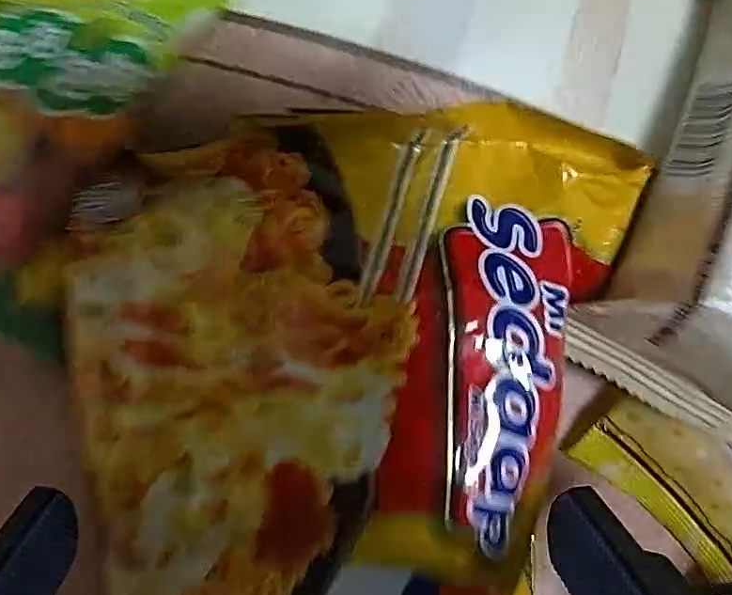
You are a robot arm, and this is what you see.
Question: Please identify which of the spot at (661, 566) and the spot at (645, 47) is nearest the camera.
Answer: the spot at (661, 566)

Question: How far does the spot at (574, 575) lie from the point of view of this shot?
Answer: about 9.3 cm

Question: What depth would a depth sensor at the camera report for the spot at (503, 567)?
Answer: about 10.2 cm

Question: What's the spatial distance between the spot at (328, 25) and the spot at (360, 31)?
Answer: about 0.6 cm

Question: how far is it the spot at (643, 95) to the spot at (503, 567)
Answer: about 10.2 cm

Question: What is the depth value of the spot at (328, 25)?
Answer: about 10.1 cm

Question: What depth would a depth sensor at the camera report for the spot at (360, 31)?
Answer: about 10.2 cm

